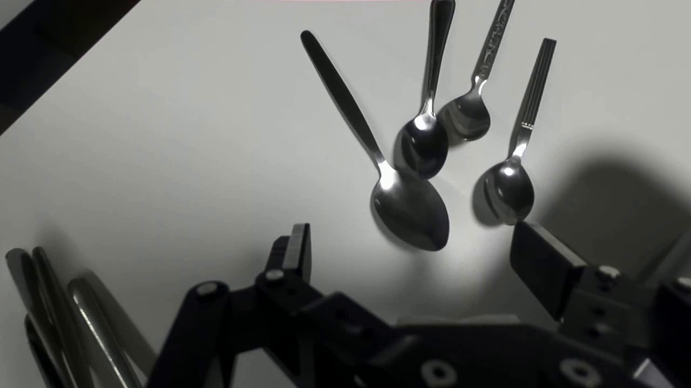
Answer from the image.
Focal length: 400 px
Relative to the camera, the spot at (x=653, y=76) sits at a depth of 249 millimetres.
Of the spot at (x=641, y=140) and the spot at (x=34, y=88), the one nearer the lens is the spot at (x=641, y=140).
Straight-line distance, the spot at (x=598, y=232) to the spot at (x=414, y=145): 120 millimetres.
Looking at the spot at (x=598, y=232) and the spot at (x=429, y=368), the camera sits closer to the spot at (x=429, y=368).
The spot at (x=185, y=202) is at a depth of 250 millimetres.
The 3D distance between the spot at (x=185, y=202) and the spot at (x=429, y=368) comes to 215 millimetres.
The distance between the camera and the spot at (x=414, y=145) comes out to 235 millimetres.
